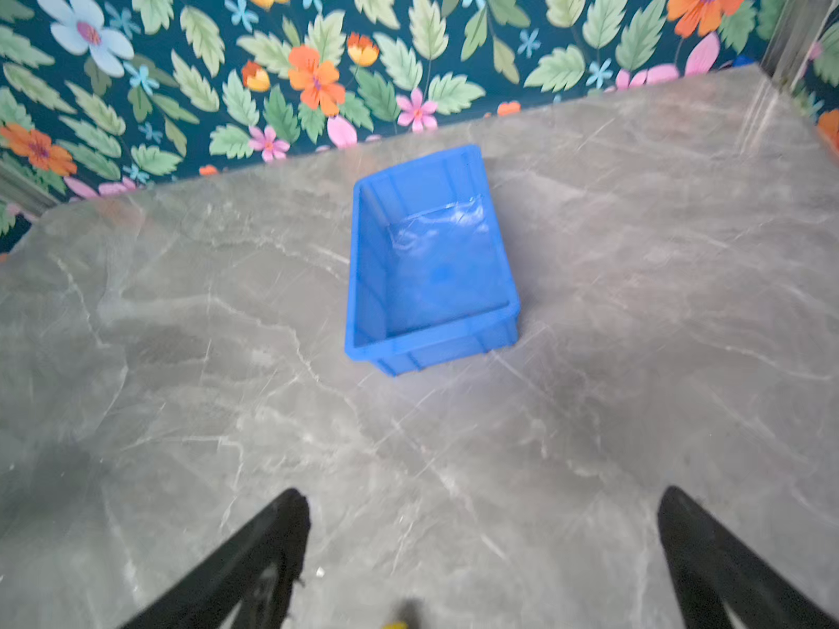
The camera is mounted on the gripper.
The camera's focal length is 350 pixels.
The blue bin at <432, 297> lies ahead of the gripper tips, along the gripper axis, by 244 millimeters.
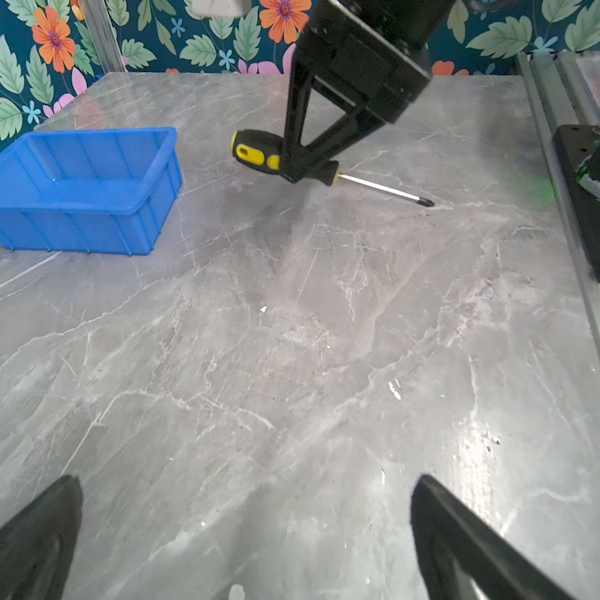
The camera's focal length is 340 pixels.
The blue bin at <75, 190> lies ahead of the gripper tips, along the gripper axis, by 377 millimeters.
